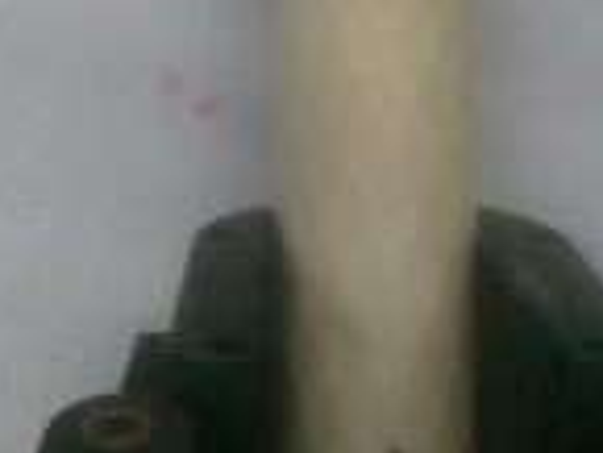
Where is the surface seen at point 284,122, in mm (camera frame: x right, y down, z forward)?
(-2, -11, 96)

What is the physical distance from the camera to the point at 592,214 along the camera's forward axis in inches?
4.94

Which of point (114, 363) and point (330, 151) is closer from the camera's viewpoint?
point (330, 151)

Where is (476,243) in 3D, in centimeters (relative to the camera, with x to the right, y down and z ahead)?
(1.8, 0.2, 9.3)

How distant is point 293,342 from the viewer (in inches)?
3.53

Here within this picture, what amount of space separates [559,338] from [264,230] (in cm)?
3.5

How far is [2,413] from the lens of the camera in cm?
11.5

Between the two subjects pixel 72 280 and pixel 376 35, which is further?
pixel 72 280

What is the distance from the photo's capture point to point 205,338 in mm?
78

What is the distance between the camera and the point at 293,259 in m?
0.09

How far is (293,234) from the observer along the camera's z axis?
93 mm

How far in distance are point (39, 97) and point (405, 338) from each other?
2.74 inches

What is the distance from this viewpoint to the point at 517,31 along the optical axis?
13.4cm

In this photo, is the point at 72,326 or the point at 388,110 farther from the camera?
the point at 72,326

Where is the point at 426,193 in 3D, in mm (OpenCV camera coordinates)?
(12, -3, 90)

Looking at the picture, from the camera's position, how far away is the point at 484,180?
12.7 cm

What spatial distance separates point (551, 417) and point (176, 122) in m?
0.07

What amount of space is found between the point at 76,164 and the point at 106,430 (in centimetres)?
6.1

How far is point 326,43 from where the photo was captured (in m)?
0.09

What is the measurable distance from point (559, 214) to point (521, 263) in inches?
1.65

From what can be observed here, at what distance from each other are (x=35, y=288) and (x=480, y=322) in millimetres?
61
